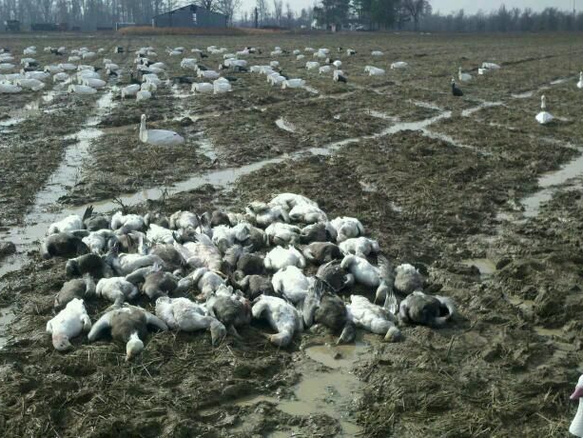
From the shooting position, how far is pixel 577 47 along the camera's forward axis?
45255 millimetres

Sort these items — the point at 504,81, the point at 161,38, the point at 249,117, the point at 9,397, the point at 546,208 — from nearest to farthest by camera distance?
1. the point at 9,397
2. the point at 546,208
3. the point at 249,117
4. the point at 504,81
5. the point at 161,38

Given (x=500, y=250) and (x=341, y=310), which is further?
(x=500, y=250)

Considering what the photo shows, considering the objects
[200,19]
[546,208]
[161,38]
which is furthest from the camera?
[200,19]

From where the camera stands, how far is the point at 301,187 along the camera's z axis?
977 cm

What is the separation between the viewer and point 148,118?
1553 cm

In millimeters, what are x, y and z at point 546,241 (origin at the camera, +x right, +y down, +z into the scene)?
(2933, 257, 7654)

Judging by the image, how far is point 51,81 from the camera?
2371 cm

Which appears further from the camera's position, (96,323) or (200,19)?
(200,19)

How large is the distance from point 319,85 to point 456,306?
667 inches

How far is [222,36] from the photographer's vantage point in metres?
61.7

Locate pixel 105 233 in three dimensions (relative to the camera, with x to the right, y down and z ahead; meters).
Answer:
(-2.10, 0.17, 7.33)

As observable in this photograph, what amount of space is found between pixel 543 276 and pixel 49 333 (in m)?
4.70

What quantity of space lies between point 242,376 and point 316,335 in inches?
35.2

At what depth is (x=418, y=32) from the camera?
74045 mm

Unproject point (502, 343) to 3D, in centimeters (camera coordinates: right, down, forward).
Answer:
(171, 100, 537)

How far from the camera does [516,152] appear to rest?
12.0 m

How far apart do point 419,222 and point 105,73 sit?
2090cm

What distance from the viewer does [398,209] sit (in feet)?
29.5

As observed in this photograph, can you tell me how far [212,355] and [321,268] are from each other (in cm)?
174

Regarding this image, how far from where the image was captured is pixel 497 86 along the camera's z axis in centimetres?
2210

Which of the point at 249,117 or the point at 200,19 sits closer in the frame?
the point at 249,117

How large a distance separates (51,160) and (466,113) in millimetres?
10151
